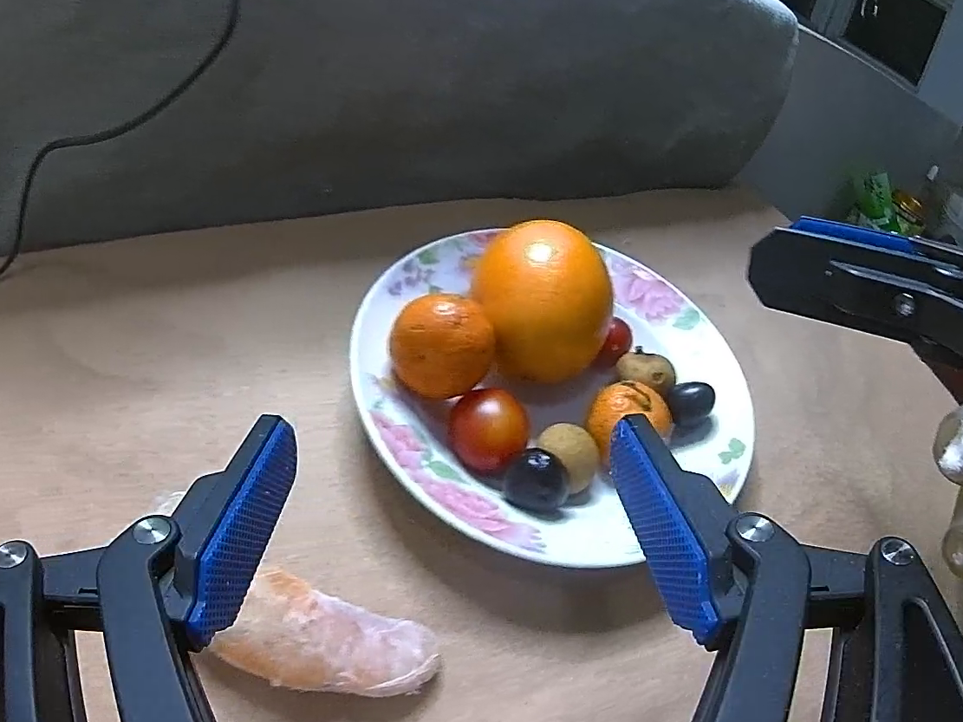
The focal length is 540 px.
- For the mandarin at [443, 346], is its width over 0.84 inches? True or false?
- true
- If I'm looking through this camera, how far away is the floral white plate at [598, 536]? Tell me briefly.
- About 6.6 inches.
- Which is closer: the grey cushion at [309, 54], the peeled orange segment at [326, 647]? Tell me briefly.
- The peeled orange segment is nearer the lens.
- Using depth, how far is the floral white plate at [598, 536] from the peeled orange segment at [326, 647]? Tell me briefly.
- My estimate is 3.9 inches.
